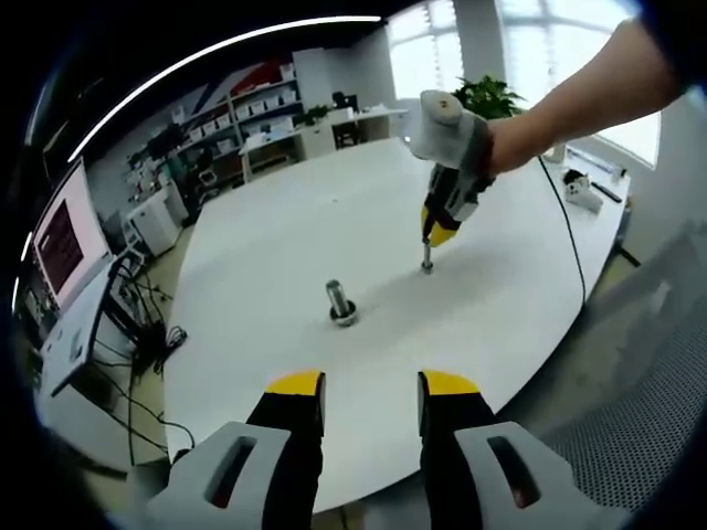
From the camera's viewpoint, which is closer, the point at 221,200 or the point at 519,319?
the point at 519,319

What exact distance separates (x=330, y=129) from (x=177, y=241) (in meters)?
2.728

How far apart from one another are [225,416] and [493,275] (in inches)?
17.65

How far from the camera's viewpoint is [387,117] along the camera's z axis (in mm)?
2679

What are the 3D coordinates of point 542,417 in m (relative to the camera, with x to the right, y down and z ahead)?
(0.201, 0.171, 0.170)

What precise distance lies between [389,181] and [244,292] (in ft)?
1.647

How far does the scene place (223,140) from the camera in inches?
138.68

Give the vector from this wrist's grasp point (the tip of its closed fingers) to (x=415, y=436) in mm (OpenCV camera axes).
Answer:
(52, 123, 69)

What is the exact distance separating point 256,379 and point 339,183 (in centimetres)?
61.7

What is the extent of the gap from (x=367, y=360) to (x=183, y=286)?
0.491 meters

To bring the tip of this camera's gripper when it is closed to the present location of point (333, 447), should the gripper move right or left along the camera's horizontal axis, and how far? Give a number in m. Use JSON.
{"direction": "left", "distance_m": 0.035}

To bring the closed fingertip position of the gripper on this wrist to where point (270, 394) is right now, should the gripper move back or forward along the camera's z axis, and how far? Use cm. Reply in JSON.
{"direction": "back", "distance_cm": 4.6}

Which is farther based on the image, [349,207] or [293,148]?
[293,148]

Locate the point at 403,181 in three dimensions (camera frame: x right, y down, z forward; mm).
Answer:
(106, -259, 652)

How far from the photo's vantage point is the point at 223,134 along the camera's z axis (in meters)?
3.458

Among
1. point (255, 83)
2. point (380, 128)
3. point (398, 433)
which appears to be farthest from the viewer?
point (255, 83)

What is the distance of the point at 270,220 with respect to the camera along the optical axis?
60.2cm

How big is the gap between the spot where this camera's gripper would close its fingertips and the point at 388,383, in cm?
14.8

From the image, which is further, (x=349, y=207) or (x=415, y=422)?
(x=349, y=207)

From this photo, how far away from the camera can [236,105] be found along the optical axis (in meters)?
3.284

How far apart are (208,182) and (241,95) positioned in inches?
75.70

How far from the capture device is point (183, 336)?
32.6 cm

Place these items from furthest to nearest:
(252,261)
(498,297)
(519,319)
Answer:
(252,261)
(498,297)
(519,319)

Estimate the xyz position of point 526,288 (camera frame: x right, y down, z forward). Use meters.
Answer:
(0.248, 0.030, 0.305)

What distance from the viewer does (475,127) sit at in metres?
0.179

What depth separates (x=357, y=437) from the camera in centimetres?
20.2

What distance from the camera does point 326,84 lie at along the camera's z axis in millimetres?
3669
